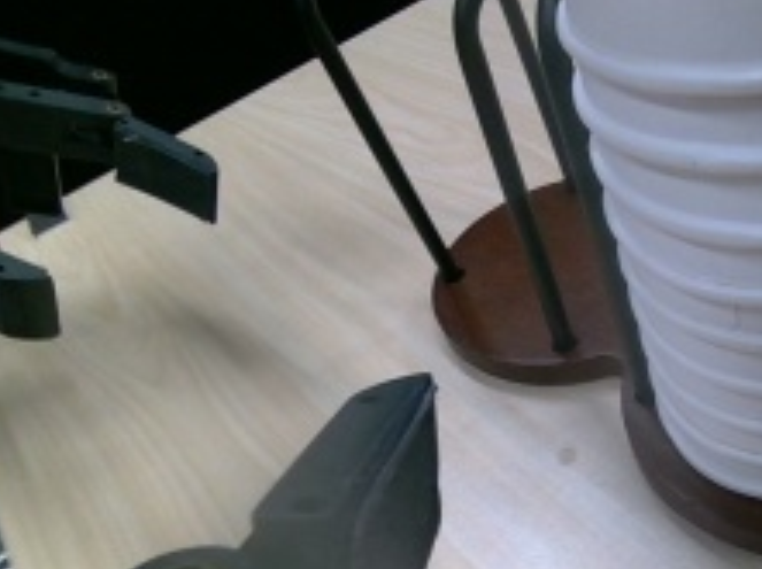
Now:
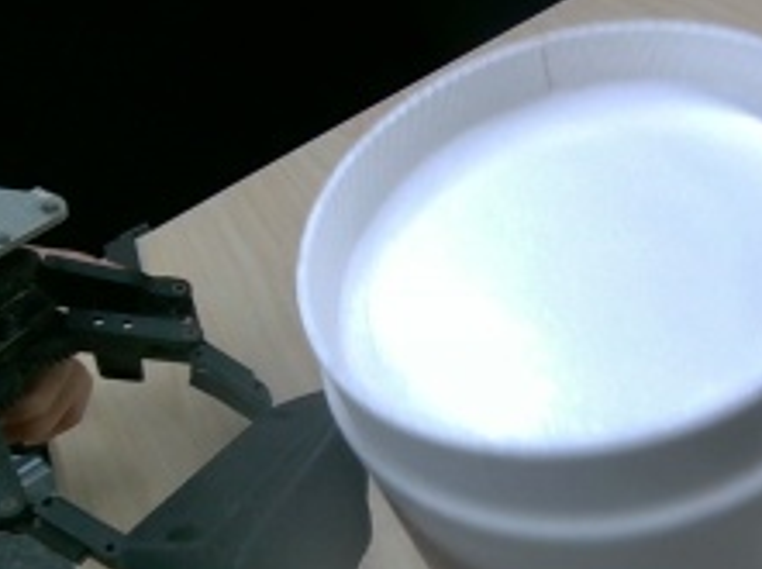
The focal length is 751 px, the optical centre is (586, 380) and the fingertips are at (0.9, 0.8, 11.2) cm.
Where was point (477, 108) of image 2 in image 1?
out of view
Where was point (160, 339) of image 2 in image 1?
[78, 113]
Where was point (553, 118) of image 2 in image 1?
out of view
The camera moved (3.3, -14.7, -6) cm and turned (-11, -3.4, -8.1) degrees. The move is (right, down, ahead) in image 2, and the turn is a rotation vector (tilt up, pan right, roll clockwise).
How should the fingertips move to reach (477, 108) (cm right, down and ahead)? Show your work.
In image 1: out of view, so can't triangulate
Depth ≈ 11.4 cm
Right of the camera = (x - centre x) × depth / focal length = (477 - 586) × 11.4 / 751 = -1.7 cm
Down from the camera = (y - centre y) × depth / focal length = (108 - 380) × 11.4 / 751 = -4.1 cm
Offset = (right, down, depth) - fingertips = (-1.7, -4.1, 11.4) - (0.9, 0.8, 11.2) = (-2.6, -4.9, 0.2) cm
Would the fingertips close on that exact spot? no
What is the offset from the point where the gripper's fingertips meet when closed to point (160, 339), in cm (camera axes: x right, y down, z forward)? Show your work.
In image 1: (78, 113)
Lens distortion: small
Corrected for the turn = (78, 113) rotated by (11, 3.4, 8.1) degrees = (148, -122)
Parallax in y = -122 - 339 = -461 px
Pixels from centre = -122 - 380 = -502 px
Depth = (focal length × move down - pixels from centre × move ahead) / parallax = (751 × (-14.7) - (-502) × (-6)) / (-461) = (-11039.7 - 3012) / (-461) = -14051.7 / (-461) = 30.5 cm
Right of the camera ≈ -17.5 cm
Down from the camera ≈ -1.7 cm
Offset = (right, down, depth) - fingertips = (-17.5, -1.7, 30.5) - (0.9, 0.8, 11.2) = (-18.4, -2.5, 19.3) cm
Would the fingertips close on that exact spot? no
